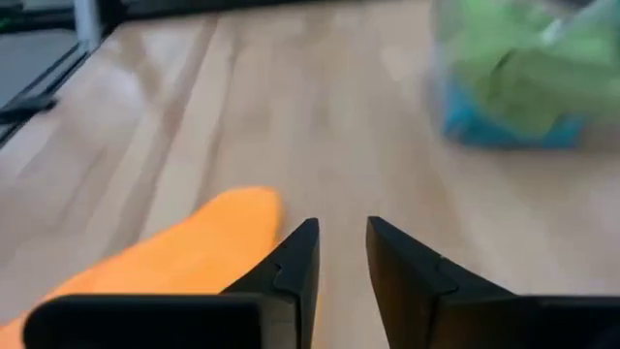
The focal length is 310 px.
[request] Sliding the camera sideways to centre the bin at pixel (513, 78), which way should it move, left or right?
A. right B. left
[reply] A.
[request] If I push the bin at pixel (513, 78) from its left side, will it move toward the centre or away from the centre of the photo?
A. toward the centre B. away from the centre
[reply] B.
